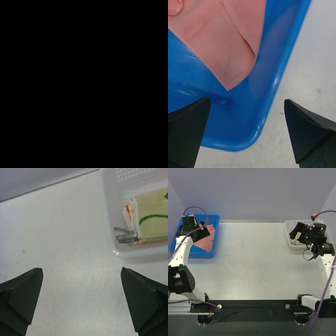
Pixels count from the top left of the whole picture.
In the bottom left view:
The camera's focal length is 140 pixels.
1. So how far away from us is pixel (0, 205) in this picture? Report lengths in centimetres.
65.2 centimetres
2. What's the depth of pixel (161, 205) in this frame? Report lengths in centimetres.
34.0 centimetres
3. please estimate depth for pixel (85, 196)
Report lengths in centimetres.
49.7 centimetres
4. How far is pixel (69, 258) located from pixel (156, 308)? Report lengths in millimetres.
403 millimetres
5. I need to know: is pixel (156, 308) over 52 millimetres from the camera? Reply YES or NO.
YES
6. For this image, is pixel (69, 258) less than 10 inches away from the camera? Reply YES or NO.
NO
